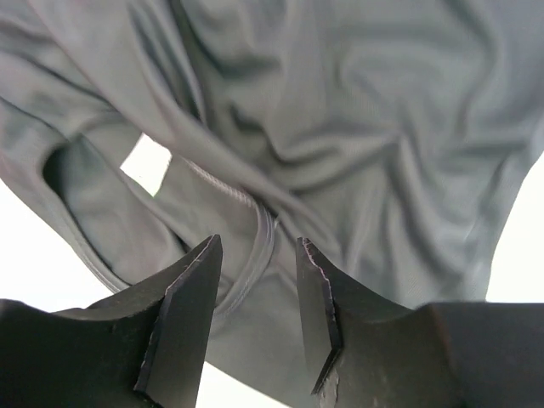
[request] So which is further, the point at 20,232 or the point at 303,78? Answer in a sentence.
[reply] From the camera's viewpoint, the farther of the point at 20,232 and the point at 303,78 is the point at 20,232.
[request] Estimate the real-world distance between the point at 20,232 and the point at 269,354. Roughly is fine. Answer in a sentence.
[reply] Measured in 3D, the distance from the point at 20,232 to the point at 269,354 is 204 millimetres.
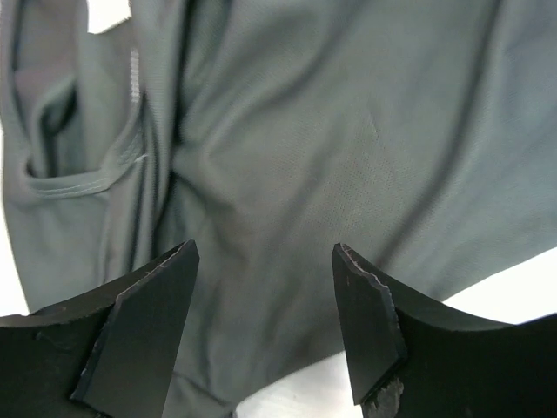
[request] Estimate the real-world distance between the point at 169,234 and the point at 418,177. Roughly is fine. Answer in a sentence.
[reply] Measured in 3D, the distance from the point at 169,234 to the point at 418,177 is 136 millimetres.
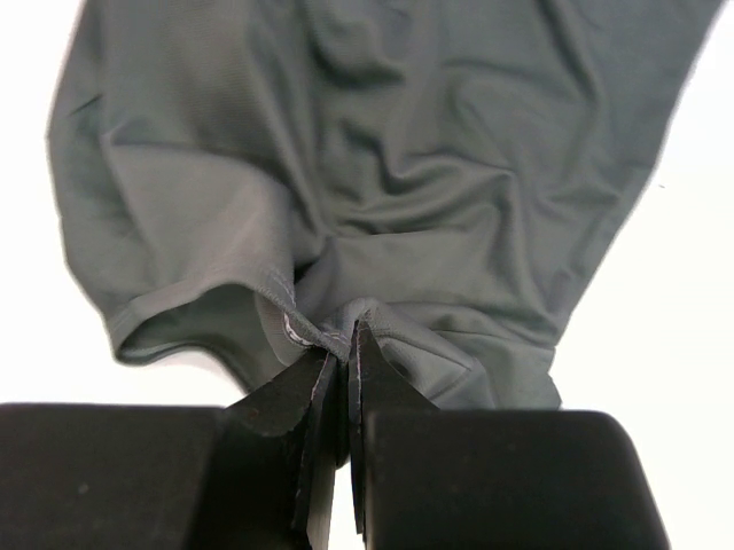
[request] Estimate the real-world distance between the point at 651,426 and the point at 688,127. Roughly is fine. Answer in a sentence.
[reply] Measured in 3D, the distance from the point at 651,426 to the point at 688,127 is 186 millimetres.
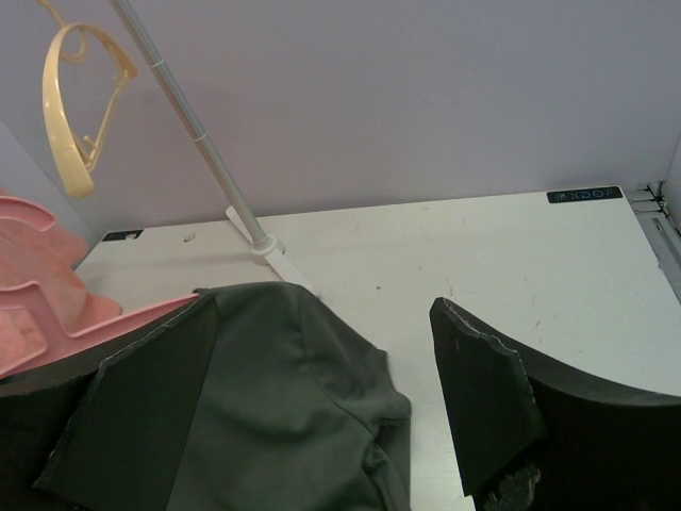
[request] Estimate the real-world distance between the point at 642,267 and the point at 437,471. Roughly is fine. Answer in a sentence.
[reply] Measured in 3D, the distance from the point at 642,267 to the point at 437,471 is 395 millimetres.
